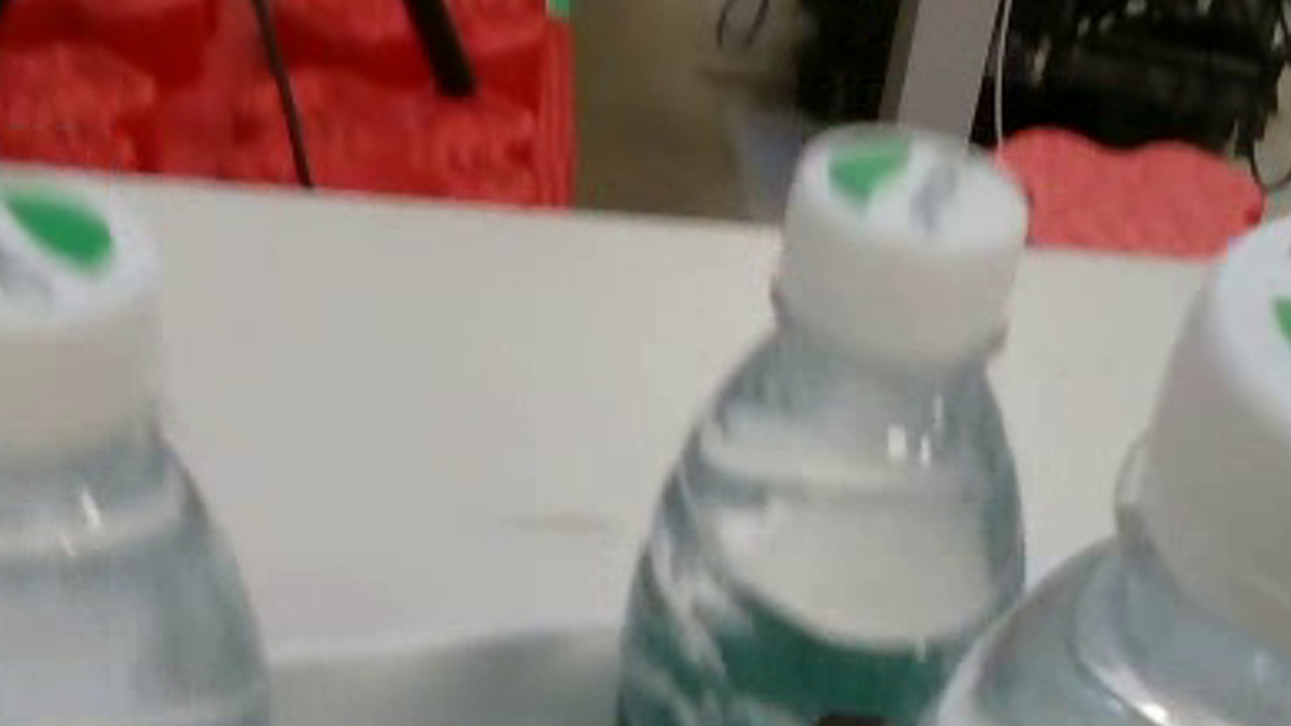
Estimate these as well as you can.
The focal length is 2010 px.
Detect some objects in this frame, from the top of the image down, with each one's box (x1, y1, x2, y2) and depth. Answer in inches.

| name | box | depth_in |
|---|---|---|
| red plastic block | [160, 67, 546, 206] | 30.6 |
| red plastic block | [998, 130, 1264, 256] | 31.9 |

